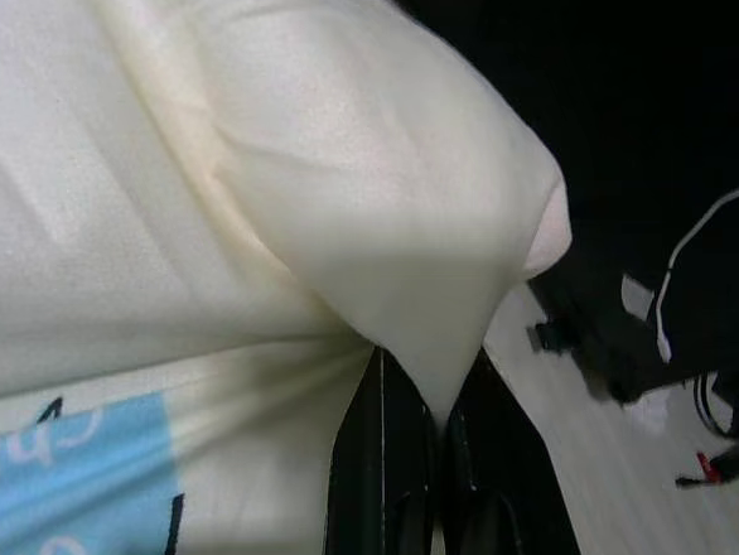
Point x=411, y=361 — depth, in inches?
around 3.1 inches
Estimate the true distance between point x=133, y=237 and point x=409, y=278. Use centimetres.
around 4.6 centimetres
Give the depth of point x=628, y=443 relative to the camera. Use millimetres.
around 841 millimetres
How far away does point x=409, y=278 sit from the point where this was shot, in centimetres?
around 7.7 centimetres
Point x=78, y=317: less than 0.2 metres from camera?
yes
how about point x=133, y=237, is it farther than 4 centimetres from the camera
yes
